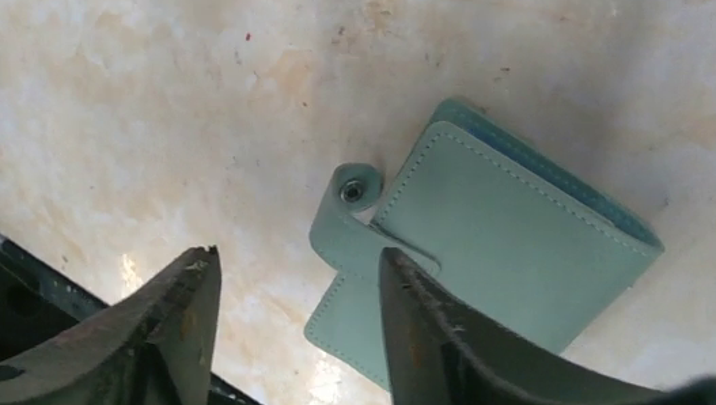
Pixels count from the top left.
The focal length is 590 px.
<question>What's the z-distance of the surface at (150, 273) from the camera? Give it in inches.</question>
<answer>Approximately 12.9 in.</answer>
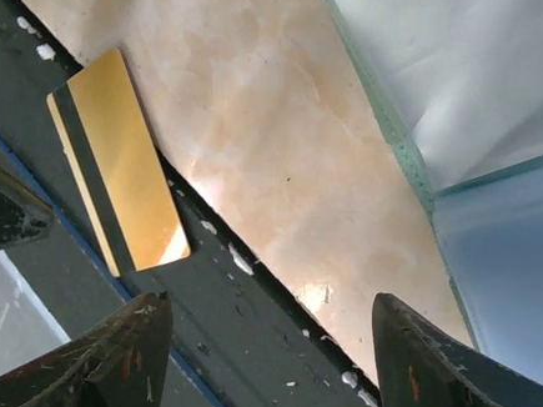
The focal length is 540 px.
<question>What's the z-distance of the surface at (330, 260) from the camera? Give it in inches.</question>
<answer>Approximately 7.1 in.</answer>
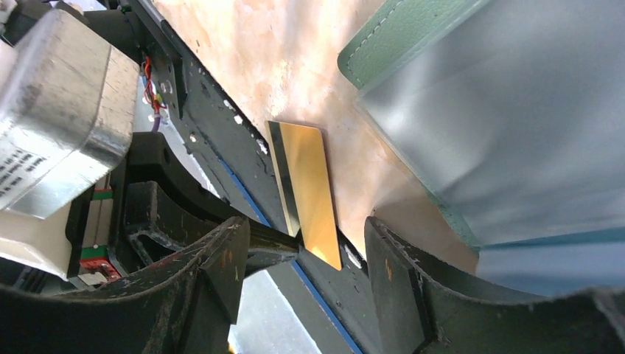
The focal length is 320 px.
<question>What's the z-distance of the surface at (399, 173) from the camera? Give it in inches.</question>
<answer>Approximately 4.9 in.</answer>
